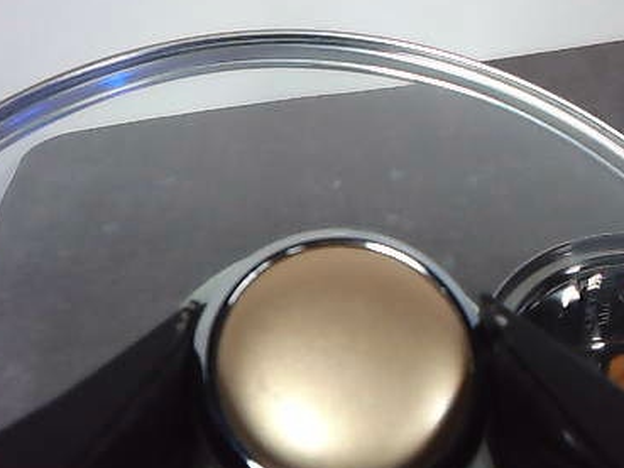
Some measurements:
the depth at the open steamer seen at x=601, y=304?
474mm
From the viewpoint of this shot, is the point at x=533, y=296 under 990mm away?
Yes
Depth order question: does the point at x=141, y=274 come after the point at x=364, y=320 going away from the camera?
Yes
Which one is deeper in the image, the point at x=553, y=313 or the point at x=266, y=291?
The point at x=553, y=313
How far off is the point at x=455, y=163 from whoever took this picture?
803mm
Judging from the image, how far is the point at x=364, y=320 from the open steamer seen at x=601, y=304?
406mm
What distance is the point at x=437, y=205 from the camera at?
753mm
